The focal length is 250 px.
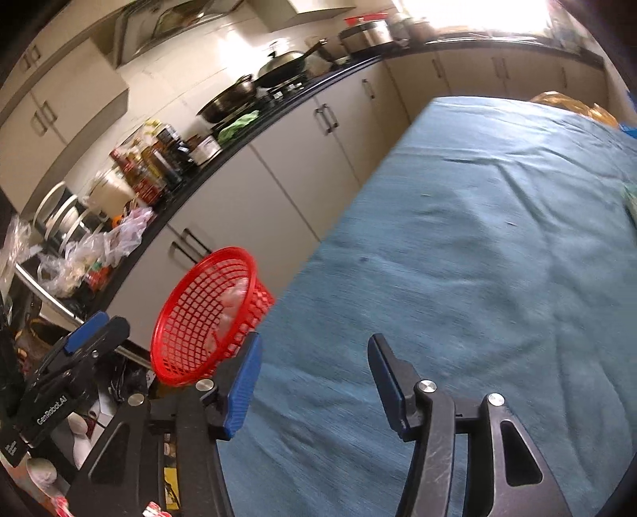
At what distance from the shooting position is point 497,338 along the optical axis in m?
0.12

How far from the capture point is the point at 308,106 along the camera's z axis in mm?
847

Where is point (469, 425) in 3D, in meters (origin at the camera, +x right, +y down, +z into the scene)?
(0.056, 0.054, 0.061)

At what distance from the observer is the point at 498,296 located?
133 mm

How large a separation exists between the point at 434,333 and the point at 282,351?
118 millimetres

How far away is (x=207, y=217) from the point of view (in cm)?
73.2

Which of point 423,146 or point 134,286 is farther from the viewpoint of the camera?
point 134,286

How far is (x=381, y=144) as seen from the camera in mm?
1227

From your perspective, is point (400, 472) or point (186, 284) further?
point (186, 284)

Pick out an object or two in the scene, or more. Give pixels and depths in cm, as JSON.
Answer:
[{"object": "tablecloth", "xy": [458, 259], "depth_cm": 16.5}, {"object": "basket", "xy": [199, 318], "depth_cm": 38.6}]

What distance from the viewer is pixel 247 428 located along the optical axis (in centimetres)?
16.1

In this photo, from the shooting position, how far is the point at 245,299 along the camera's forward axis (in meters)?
0.25

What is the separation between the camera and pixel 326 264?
22.6 centimetres

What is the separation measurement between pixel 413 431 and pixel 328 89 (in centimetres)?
121.7

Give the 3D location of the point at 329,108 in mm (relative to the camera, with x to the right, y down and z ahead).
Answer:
(73, -754, 920)

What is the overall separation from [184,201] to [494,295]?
0.78 meters

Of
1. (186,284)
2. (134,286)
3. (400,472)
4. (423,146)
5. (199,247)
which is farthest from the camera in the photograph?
(199,247)

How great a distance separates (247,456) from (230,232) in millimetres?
758
